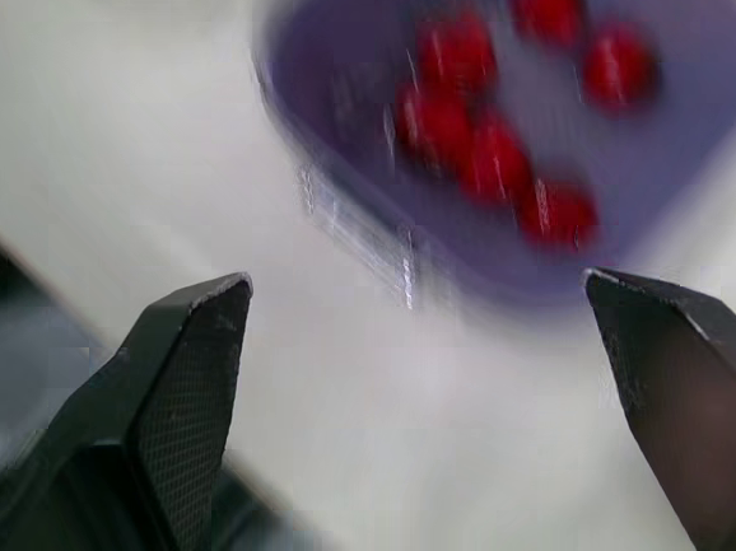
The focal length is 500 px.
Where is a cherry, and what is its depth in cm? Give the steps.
Position in the image: (548, 6)
Opposite edges: (511, 6), (585, 6)
Size in pixels = 585 − 511 = 74 px
Real size ≈ 3.0 cm
Distance from the camera = focal length × real size / size in pixels = 500 × 3.0 / 74 = 20.3 cm
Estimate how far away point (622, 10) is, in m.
0.19
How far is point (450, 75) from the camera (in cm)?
21.1
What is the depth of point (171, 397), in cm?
6.2
